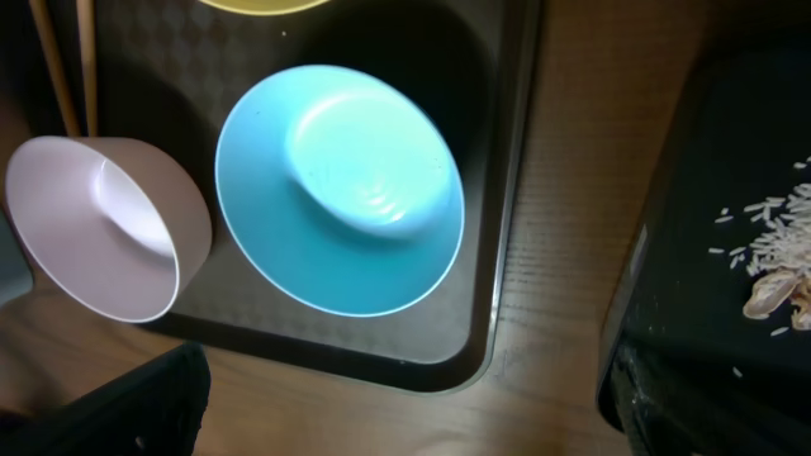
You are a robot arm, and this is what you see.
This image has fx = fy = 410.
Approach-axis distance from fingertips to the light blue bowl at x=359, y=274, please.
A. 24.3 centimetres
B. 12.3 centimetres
B
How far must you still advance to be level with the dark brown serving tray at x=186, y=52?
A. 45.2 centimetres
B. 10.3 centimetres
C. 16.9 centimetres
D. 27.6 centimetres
C
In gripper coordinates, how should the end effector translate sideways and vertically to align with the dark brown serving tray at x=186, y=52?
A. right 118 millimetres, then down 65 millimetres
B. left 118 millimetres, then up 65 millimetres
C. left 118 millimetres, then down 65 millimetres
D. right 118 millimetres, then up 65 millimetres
B
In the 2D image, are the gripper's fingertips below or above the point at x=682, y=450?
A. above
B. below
A
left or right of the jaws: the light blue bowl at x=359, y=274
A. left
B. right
A
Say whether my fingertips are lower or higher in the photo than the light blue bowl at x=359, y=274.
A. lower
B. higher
A
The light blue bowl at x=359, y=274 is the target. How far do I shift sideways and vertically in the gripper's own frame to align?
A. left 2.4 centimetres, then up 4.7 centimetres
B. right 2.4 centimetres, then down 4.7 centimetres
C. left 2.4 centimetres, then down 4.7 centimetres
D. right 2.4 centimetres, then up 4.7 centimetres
C
